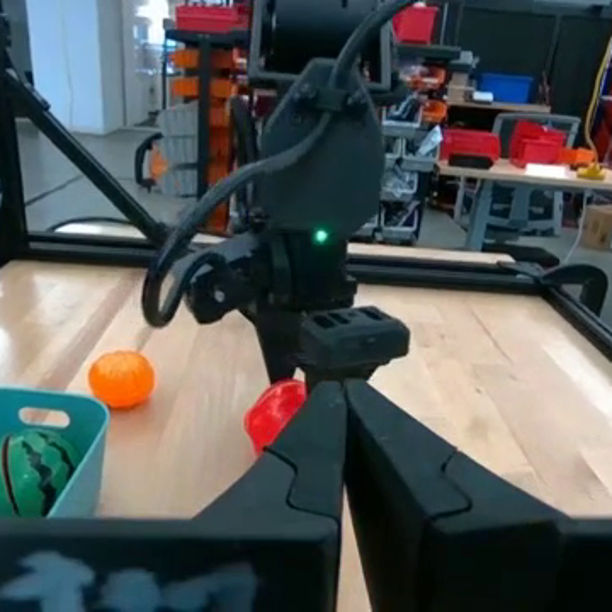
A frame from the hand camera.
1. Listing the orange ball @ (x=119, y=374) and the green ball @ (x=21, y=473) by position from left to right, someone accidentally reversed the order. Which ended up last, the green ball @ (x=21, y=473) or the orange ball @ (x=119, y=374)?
the green ball
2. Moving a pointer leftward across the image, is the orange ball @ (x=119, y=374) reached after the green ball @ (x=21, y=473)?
no
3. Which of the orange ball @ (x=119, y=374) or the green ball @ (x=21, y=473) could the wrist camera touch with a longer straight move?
the orange ball
